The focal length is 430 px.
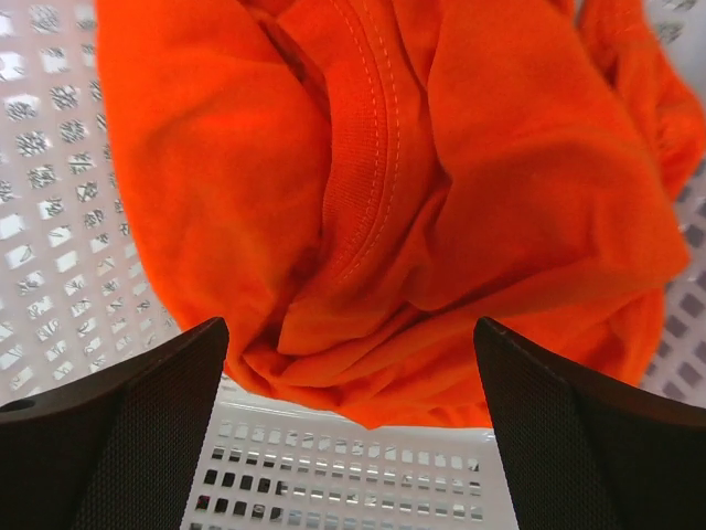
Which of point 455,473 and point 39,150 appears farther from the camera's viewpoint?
point 455,473

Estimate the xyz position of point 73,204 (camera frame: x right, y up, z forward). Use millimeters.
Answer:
(-94, 22, 145)

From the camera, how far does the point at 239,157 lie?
0.136 meters

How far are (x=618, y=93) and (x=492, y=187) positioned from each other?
0.046 meters

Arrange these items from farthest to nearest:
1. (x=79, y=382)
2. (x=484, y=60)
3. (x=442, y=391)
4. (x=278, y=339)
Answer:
1. (x=442, y=391)
2. (x=278, y=339)
3. (x=484, y=60)
4. (x=79, y=382)

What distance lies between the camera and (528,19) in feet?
0.384

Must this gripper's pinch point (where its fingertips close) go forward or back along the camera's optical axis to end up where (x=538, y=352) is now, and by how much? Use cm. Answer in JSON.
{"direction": "back", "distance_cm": 4.2}

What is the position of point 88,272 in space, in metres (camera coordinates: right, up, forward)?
(-0.098, -0.001, 0.159)

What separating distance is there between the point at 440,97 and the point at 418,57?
12mm

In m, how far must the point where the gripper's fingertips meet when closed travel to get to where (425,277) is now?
0.032

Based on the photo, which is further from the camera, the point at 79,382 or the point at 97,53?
the point at 97,53

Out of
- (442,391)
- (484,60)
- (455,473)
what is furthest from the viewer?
(455,473)

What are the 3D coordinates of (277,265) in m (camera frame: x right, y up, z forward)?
(-0.027, 0.002, 0.155)

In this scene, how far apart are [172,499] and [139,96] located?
4.46 inches

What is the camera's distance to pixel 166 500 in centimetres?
10.1

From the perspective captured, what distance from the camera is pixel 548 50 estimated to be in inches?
4.70

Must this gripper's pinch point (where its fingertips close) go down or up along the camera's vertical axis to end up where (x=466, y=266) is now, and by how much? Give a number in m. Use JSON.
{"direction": "up", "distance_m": 0.020}

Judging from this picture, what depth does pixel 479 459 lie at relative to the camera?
0.267 meters

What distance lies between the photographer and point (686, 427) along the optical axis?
0.054 meters

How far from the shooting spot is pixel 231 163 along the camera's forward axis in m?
0.137

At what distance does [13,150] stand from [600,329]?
208mm

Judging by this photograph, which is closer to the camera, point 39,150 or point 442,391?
point 39,150

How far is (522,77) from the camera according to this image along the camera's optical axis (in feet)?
0.396

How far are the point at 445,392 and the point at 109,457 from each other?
16.5 cm

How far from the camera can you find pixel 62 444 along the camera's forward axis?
0.066 meters

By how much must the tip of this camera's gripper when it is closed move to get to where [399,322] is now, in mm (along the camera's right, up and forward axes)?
(20, -2, 25)

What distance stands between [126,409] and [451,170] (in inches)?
4.12
